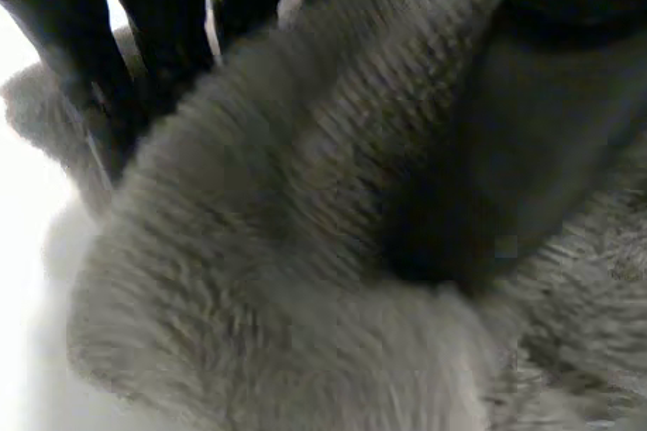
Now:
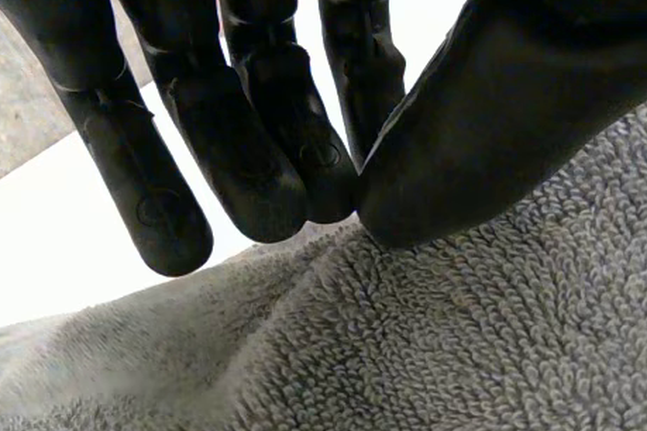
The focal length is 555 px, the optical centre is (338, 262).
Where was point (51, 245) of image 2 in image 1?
out of view
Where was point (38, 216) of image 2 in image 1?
out of view
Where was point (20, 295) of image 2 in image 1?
out of view
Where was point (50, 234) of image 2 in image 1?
out of view
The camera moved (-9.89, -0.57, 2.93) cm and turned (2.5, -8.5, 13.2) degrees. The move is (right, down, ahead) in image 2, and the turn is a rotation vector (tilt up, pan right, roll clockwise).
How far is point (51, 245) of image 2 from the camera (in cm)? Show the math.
In image 1: out of view, so can't triangulate
Depth ≈ 37.3 cm
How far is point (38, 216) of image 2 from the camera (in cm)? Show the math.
In image 1: out of view, so can't triangulate
Depth ≈ 41.4 cm
